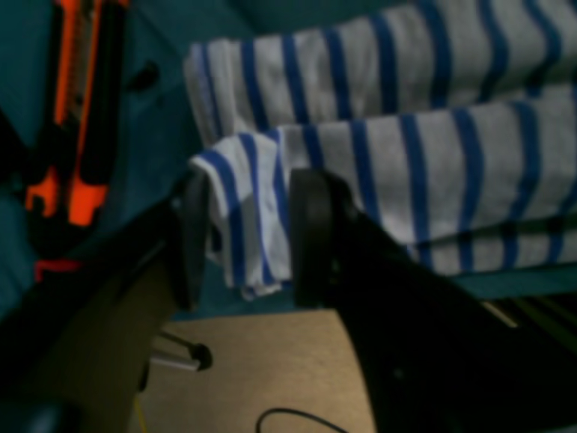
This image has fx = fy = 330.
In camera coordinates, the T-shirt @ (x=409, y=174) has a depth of 15.2 centimeters.
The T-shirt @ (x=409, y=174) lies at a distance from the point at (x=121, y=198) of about 15.6 centimeters.
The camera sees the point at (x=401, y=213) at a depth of 16.0 centimeters.
